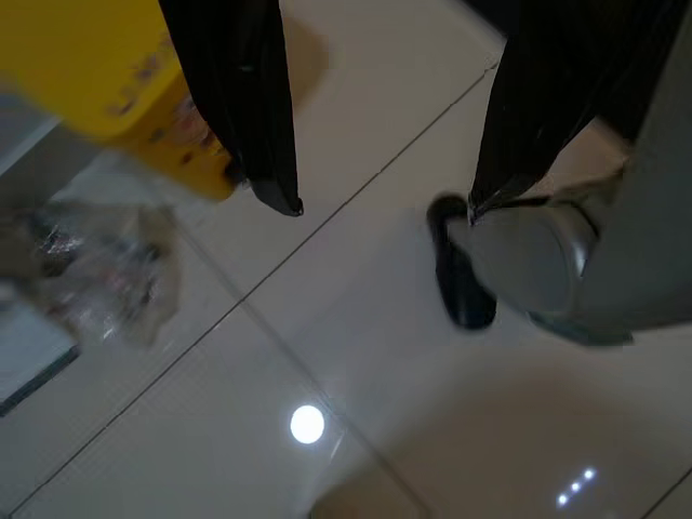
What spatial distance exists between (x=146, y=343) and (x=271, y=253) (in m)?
0.219

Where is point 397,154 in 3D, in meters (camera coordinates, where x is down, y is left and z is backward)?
(-0.148, -0.075, -0.647)

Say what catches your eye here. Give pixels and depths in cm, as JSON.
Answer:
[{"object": "floor", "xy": [325, 358], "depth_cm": 63.9}]

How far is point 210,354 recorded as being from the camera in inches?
25.03

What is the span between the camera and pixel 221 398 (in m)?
0.631

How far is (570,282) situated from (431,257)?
42.4 cm

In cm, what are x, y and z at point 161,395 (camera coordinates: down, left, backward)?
(20.1, 26.4, -62.4)

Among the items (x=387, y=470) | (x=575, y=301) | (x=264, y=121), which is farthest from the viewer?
(x=387, y=470)

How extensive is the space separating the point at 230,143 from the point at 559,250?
19.9 cm

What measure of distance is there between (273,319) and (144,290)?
18.6 cm

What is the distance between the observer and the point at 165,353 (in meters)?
0.628

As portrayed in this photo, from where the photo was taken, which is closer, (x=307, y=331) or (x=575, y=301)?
(x=575, y=301)

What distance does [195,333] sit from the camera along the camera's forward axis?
0.634 meters

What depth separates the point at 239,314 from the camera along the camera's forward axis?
643 millimetres

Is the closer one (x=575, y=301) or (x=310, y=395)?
(x=575, y=301)

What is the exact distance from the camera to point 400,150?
2.124 ft

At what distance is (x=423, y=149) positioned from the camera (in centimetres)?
64.6

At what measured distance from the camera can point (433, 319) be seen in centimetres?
64.0
